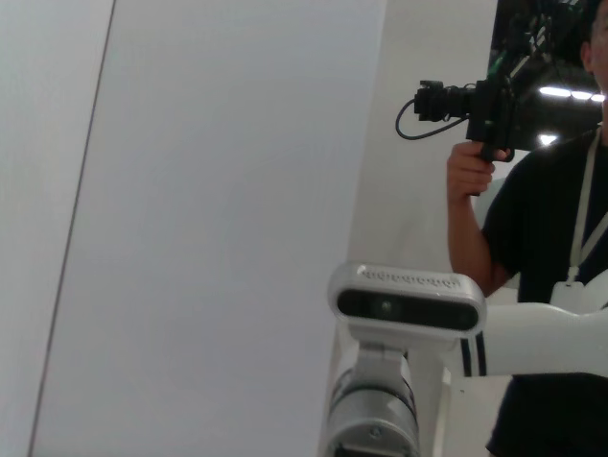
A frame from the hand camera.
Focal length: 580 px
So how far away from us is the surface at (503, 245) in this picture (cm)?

Roughly 101.6 cm

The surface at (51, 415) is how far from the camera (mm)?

Roughly 779 mm

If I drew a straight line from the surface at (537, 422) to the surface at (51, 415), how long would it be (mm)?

Roughly 740 mm

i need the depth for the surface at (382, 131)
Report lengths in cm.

Roughly 174.8 cm

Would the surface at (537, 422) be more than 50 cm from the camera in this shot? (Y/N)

Y

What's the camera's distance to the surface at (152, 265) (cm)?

Roughly 80.2 cm

